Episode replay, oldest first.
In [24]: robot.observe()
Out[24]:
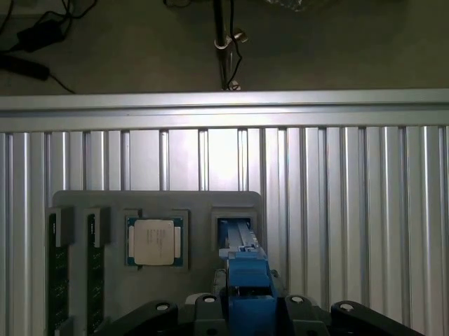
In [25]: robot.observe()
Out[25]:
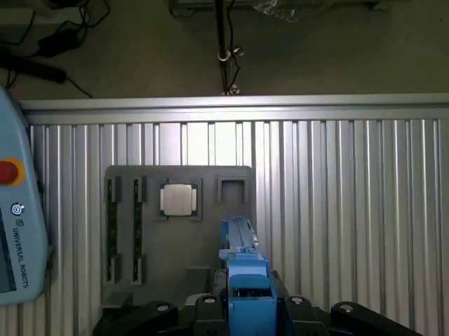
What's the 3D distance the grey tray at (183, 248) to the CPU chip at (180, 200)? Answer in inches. They're about 2.7 inches apart.
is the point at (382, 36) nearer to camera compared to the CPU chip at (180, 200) No
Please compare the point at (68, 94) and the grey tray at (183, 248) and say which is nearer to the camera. The grey tray at (183, 248), it seems.
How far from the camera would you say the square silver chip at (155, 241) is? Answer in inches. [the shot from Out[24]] 9.9 inches.
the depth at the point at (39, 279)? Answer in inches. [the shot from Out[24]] I'd say 10.8 inches.
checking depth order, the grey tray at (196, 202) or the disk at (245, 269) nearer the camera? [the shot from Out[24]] The disk is closest.
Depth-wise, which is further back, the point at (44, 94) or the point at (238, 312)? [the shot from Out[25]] The farther one is the point at (44, 94).
